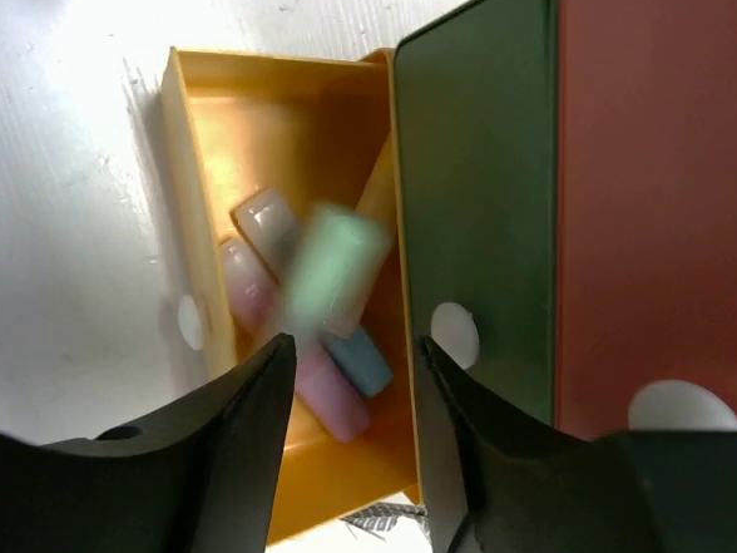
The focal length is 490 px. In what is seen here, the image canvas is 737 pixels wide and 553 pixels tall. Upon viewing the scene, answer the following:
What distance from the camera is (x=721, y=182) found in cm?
8.4

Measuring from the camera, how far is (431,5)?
0.26 m

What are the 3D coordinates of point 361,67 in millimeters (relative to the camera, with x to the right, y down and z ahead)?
(-3, -78, 185)

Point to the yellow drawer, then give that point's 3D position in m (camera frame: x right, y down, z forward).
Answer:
(196, 184), at (-0.058, -0.031, 0.165)

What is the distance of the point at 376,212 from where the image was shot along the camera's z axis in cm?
22.6

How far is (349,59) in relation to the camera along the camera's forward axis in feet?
0.79

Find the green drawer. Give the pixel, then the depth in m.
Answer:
[474, 172], 0.143 m

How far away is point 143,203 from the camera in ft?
0.69

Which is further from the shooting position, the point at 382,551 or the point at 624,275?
the point at 382,551

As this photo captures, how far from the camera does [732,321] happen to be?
86 millimetres

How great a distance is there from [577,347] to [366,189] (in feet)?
0.46

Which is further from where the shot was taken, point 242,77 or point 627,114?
point 242,77

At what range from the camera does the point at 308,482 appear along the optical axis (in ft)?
0.74

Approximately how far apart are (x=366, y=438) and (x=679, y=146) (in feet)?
0.68

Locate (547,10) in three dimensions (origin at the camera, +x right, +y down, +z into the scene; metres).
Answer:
(0.040, -0.060, 0.111)

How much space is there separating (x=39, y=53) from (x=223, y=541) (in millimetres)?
196

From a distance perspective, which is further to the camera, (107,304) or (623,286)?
(107,304)

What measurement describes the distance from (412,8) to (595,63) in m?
0.18

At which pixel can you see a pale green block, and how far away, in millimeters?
(334, 270), 217 millimeters

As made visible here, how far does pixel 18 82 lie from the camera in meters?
0.19
